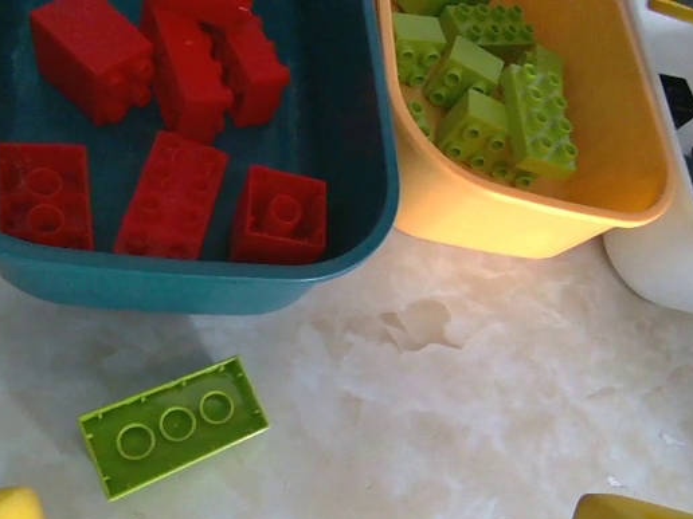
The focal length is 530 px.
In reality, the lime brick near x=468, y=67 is 1.2 inches wide.
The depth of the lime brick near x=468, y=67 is 11.4 inches.
